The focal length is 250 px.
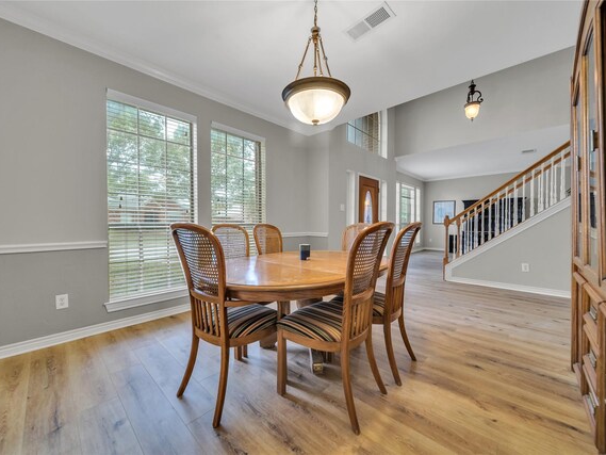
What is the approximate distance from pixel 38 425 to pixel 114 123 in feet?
7.79

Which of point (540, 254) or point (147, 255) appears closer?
point (147, 255)

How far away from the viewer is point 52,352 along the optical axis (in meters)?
1.92

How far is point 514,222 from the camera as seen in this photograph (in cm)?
392

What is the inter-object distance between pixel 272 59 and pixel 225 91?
0.85 m

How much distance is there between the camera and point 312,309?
155 centimetres

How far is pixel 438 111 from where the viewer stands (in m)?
5.66

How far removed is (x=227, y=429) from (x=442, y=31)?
3195mm

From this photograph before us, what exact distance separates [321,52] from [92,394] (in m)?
3.18

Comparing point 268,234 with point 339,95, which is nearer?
point 339,95

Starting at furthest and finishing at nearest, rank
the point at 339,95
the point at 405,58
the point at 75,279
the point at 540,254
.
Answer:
the point at 540,254 → the point at 405,58 → the point at 75,279 → the point at 339,95

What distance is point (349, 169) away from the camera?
201 inches

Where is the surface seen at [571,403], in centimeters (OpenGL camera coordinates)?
(147, -96, -144)

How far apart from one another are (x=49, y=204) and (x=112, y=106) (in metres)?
1.08

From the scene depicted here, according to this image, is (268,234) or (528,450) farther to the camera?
(268,234)

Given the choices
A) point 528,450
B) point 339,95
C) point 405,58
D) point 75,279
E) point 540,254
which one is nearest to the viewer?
point 528,450

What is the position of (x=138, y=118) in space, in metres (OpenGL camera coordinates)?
(-1.69, 1.11, -2.56)

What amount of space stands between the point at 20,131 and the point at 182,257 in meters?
1.87

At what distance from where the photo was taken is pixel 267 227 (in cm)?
281

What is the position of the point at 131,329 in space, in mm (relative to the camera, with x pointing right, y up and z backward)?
(-1629, -970, -2356)

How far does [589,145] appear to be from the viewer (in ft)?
4.09

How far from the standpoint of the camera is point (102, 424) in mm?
1240

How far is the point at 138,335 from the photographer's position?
2.25 meters
